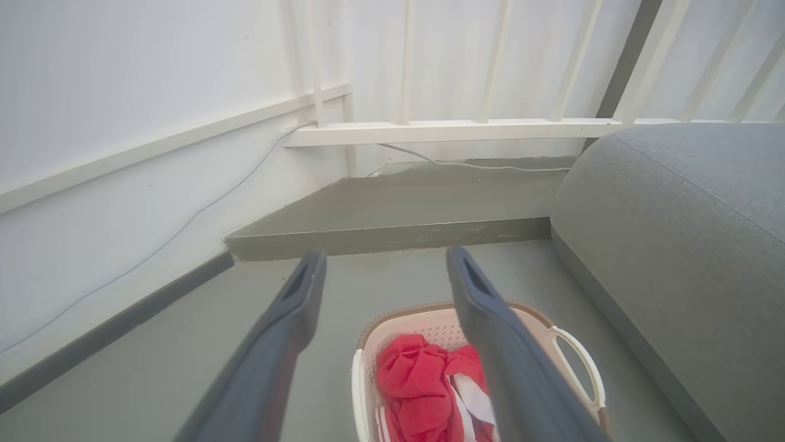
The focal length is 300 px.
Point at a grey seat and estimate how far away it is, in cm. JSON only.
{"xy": [669, 213], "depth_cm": 43.5}
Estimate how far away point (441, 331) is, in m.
0.510
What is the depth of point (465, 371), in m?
0.448
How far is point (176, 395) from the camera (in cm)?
51.0
